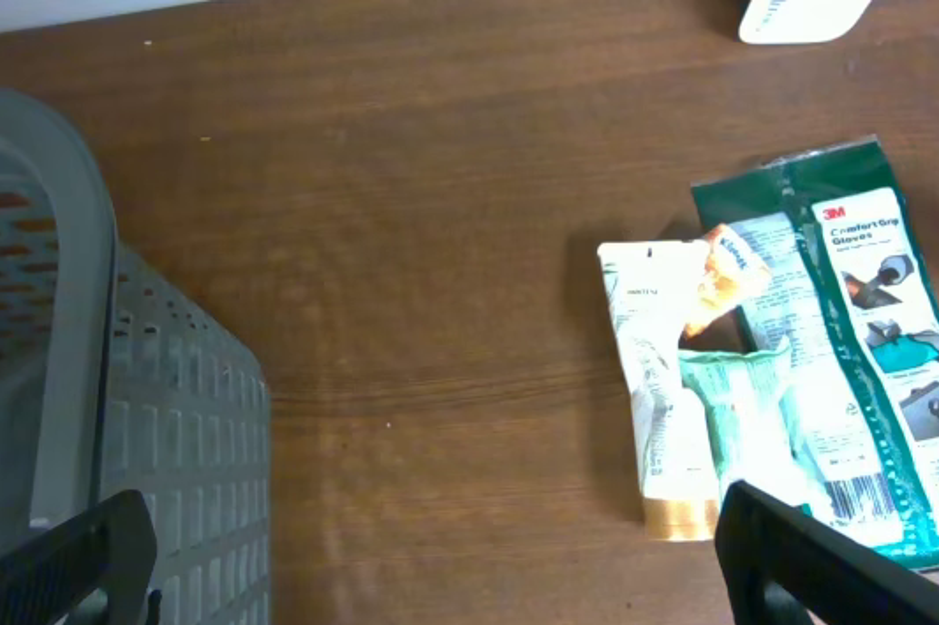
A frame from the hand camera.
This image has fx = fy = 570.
Were the photo reflected across its vertical midline, where would the grey slotted plastic basket at [51, 361] end up, right or left?
right
Would an arrow drawn from the gripper pointing away from the teal packet at [885, 412] aim to the left or right?
left
